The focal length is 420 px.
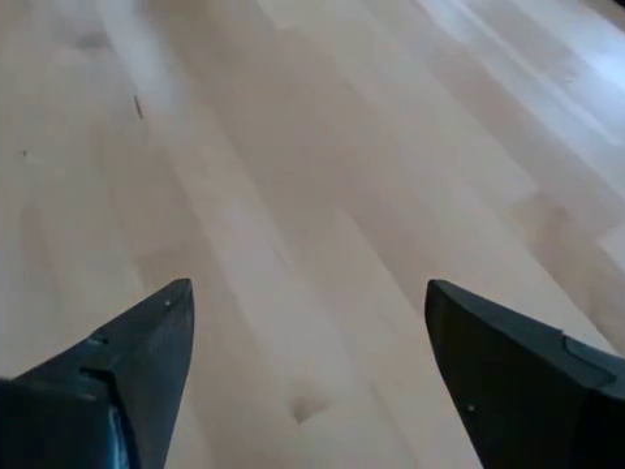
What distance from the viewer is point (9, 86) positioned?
1.034 feet

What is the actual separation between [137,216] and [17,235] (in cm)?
7.6

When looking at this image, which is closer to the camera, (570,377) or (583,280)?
(570,377)

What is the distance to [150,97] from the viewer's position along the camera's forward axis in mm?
325

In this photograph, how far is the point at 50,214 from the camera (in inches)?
10.37

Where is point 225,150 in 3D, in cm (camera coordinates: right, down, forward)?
(-6.4, -6.2, 30.7)

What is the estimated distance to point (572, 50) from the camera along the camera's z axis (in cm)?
41.2

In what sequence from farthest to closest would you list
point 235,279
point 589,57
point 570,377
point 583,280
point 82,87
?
point 589,57 > point 82,87 > point 583,280 > point 235,279 > point 570,377

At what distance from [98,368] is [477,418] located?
0.074 meters

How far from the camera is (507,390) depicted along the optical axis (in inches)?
3.17

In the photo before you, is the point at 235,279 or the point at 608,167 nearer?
the point at 235,279

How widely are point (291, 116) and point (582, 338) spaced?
244mm

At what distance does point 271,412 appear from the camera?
0.222m

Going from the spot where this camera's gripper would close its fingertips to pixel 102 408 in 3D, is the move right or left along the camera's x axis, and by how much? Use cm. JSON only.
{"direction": "left", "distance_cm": 2.9}

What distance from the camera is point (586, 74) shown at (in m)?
0.396

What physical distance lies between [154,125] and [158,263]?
11.8 cm

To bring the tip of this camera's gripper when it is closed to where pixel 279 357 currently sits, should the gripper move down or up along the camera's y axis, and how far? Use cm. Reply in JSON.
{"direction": "down", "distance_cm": 5.1}

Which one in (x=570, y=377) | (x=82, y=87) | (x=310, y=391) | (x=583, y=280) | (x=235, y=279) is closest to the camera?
(x=570, y=377)

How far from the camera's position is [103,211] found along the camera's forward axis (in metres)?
0.269

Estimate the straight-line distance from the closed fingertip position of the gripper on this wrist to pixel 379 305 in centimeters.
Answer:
15.8

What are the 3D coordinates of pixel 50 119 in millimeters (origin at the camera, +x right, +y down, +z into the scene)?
(-200, -88, 303)

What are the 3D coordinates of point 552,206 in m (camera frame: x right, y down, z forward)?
(0.169, -0.020, 0.316)

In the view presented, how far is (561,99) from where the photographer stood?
375mm

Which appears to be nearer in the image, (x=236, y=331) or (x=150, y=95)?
(x=236, y=331)

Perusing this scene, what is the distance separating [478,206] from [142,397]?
0.283 m

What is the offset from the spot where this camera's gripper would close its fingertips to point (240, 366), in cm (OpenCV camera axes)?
(-4.1, 5.5, 12.2)

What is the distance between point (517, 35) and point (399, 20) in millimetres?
112
